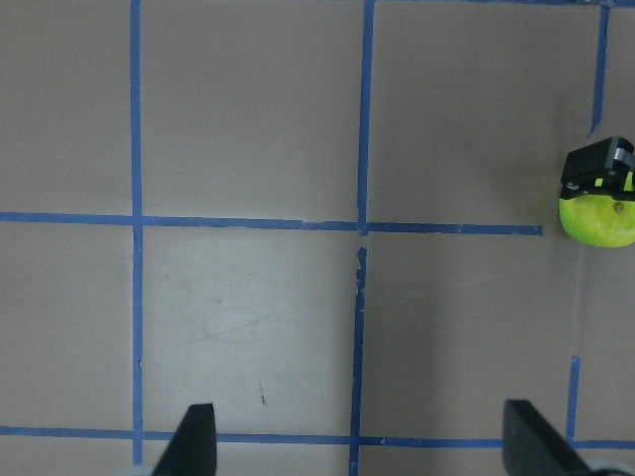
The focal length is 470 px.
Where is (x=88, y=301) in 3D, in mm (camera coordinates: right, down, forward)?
(-249, 69, 514)

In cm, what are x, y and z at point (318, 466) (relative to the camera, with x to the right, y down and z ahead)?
(0.1, 25.7, 53.0)

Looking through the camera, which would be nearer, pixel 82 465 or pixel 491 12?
pixel 491 12

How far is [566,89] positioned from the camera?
1.602ft

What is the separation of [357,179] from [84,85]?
0.301 m

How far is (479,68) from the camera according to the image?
0.488 metres

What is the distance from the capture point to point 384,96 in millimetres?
491

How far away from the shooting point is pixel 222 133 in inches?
19.52

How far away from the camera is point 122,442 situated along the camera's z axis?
52.9 centimetres

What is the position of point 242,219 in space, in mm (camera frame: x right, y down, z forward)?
(-80, -20, 504)

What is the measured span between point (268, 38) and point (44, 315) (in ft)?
1.256

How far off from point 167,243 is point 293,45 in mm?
246

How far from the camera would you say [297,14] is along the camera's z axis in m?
0.484

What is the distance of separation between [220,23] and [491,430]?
1.729 feet

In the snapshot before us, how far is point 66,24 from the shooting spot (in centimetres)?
48.6

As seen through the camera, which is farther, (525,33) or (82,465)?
(82,465)

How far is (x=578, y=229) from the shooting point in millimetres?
458

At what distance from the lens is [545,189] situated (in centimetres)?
49.9

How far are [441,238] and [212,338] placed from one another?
0.893 ft

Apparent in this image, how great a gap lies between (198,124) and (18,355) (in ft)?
1.056
